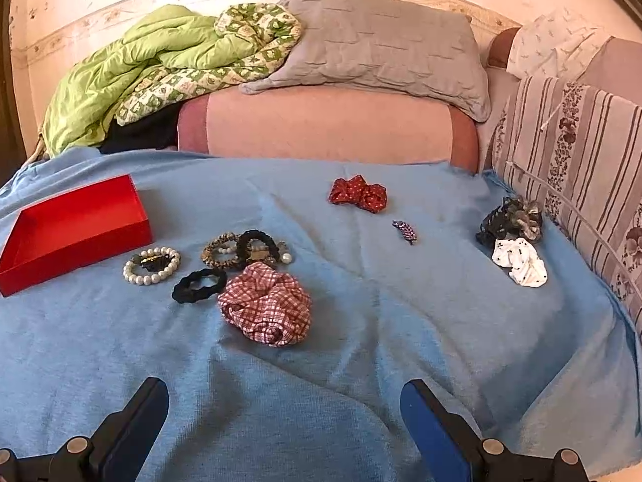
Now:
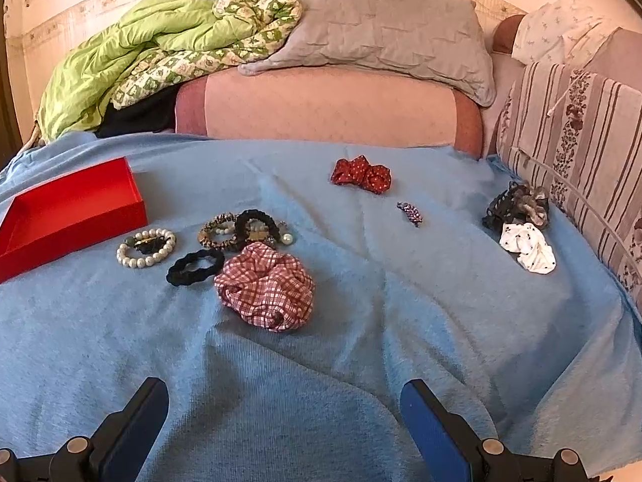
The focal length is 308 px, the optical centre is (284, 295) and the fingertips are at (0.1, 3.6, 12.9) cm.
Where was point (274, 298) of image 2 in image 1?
[274, 316]
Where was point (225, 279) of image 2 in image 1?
[228, 298]
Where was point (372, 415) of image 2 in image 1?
[365, 424]
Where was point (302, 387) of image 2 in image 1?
[299, 397]
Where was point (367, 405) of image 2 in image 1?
[360, 414]
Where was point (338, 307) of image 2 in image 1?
[334, 324]
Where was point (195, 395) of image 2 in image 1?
[200, 405]
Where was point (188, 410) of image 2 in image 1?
[193, 419]
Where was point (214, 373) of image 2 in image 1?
[218, 385]
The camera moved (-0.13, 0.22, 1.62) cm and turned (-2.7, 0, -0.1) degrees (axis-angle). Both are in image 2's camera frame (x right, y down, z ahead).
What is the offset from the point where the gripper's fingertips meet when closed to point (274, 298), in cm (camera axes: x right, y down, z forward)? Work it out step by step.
Same point in image 1: (274, 316)
Lens distortion: small
Corrected for the turn = (274, 316) rotated by (2.7, 0, 0.1) degrees = (274, 301)
Disparity in y = 301 - 298 = 3 px, too small to triangulate
Depth by eye ≈ 21.4 cm
Right of the camera = (x - centre x) · depth / focal length = (274 - 284) · 21.4 / 308 = -0.7 cm
Down from the camera = (y - centre y) · depth / focal length = (298 - 295) · 21.4 / 308 = 0.2 cm
From the fingertips = (right, down, depth) - fingertips = (-0.7, 0.2, 21.4) - (0.1, 3.6, 12.9) = (-0.8, -3.4, 8.5) cm
Between the fingers? no
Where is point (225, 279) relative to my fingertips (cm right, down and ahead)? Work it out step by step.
Same point in image 1: (228, 298)
Lens distortion: small
Corrected for the turn = (228, 298) rotated by (2.7, 0, 0.1) degrees = (228, 283)
Disparity in y = 283 - 279 = 4 px, too small to triangulate
Depth by eye ≈ 22.8 cm
Right of the camera = (x - centre x) · depth / focal length = (225 - 284) · 22.8 / 308 = -4.4 cm
Down from the camera = (y - centre y) · depth / focal length = (279 - 295) · 22.8 / 308 = -1.2 cm
From the fingertips = (right, down, depth) - fingertips = (-4.4, -1.2, 22.8) - (0.1, 3.6, 12.9) = (-4.5, -4.8, 9.9) cm
Between the fingers? no
